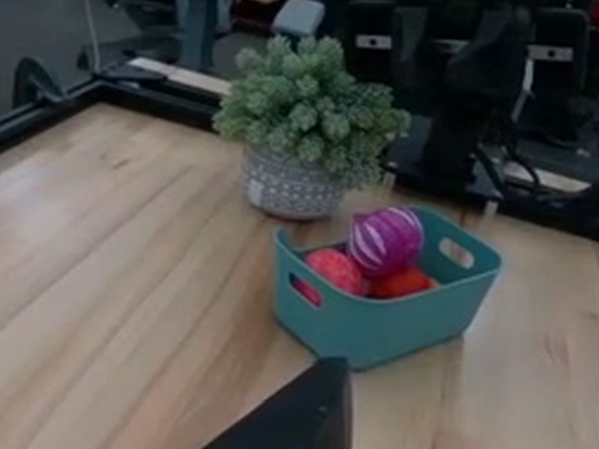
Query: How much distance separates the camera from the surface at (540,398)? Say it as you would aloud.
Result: Forty-nine centimetres
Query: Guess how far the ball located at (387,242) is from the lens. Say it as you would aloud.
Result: Fifty-one centimetres
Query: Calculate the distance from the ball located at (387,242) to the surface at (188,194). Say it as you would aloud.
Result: Twenty-two centimetres
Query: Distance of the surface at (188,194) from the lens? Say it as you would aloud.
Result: Sixty-seven centimetres
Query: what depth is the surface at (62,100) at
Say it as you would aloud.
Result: Seventy-six centimetres
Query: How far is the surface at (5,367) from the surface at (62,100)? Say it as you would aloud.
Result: Thirty-eight centimetres
